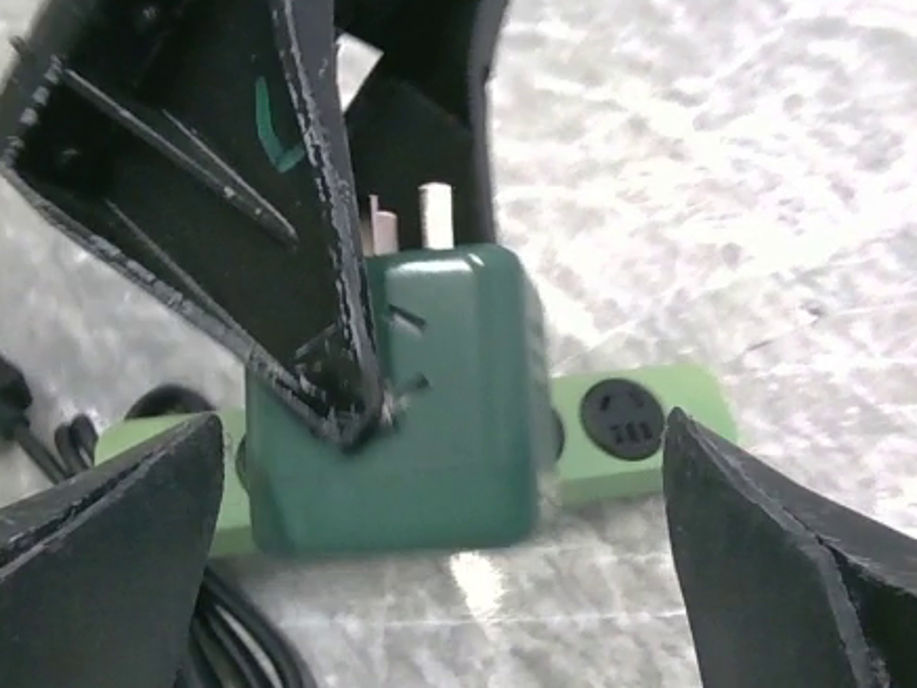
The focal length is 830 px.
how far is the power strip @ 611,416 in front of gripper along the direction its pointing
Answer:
Approximately 11 cm.
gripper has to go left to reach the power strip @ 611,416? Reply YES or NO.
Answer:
NO.
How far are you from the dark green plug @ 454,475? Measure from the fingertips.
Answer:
Approximately 1 cm.
